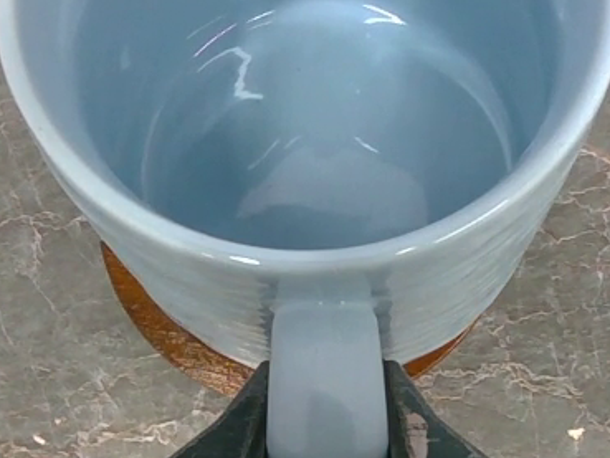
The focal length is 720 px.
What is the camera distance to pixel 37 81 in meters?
0.100

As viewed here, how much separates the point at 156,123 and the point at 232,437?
82 mm

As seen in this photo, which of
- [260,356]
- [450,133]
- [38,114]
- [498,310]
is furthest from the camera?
[498,310]

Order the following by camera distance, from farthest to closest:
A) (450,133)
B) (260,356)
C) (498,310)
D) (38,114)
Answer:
(498,310) → (450,133) → (260,356) → (38,114)

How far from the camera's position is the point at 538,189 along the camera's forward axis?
95mm

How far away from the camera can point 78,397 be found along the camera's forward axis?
192 millimetres

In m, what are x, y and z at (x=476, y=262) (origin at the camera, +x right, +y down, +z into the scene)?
(0.026, 0.005, 0.107)

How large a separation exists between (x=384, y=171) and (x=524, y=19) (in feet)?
0.158

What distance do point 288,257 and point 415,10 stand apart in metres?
0.088

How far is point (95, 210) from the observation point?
0.318ft

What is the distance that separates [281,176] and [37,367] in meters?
0.088

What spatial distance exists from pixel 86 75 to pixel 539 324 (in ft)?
0.428

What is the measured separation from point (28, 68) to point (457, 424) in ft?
0.449

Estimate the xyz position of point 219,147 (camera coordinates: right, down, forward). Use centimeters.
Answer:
(-1.9, -1.8, 16.6)

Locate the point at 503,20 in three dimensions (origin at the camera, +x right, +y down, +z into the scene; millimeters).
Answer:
(38, -40, 140)

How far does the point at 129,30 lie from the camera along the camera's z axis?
0.139m

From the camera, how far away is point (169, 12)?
0.149 meters

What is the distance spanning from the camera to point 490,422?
185mm

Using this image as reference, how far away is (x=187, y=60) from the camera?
6.40 inches

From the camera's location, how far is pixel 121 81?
0.460 feet

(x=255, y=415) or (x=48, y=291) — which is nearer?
(x=255, y=415)

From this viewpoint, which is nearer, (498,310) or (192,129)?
(192,129)

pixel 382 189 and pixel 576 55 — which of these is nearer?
pixel 576 55
